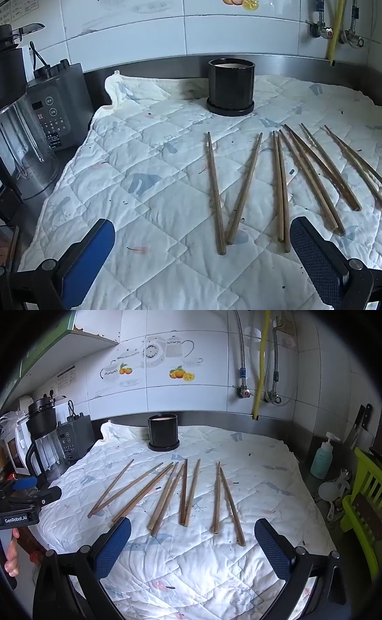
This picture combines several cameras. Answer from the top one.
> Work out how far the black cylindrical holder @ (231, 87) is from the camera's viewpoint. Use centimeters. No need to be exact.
43 cm.
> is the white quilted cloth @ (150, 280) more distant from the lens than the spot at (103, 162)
No
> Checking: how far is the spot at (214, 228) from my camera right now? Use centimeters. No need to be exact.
Somewhere near 24 cm.
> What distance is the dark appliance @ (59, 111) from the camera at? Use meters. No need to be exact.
That's 0.36 m.
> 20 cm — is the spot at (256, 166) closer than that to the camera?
No
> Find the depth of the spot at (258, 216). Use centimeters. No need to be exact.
Approximately 24 cm.
